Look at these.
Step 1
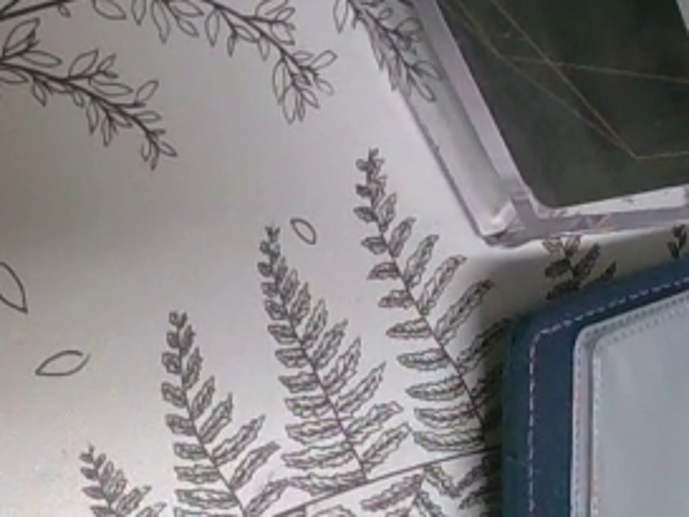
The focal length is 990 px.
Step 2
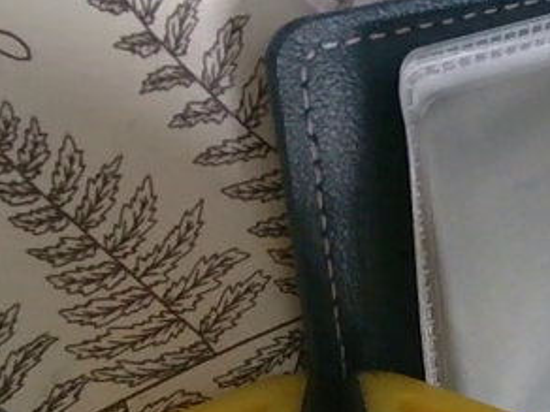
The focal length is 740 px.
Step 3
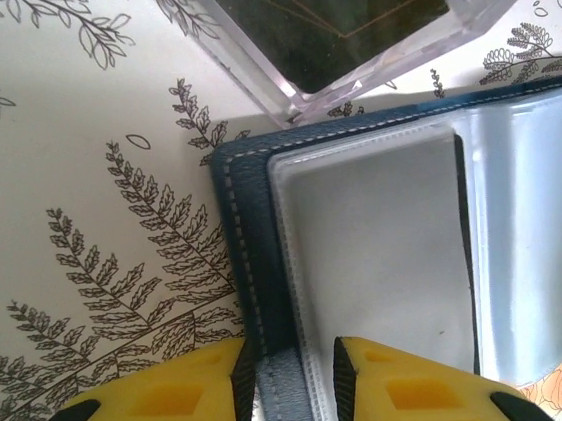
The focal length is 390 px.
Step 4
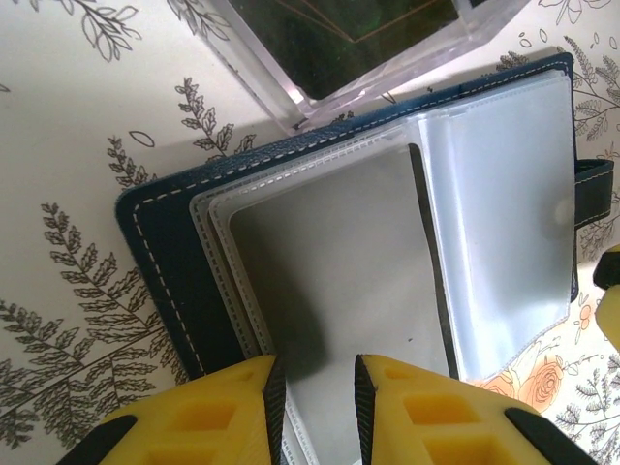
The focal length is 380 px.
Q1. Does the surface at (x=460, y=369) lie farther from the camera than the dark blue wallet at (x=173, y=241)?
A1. Yep.

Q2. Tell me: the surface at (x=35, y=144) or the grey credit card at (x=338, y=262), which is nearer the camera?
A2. surface at (x=35, y=144)

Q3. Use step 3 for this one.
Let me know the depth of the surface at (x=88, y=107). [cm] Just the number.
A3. 8.0

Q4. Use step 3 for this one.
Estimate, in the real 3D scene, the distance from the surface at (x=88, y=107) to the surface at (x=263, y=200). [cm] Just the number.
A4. 4.1

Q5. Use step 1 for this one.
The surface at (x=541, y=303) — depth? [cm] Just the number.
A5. 17.2

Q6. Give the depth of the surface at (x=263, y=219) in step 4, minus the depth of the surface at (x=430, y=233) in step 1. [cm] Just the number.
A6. -7.1

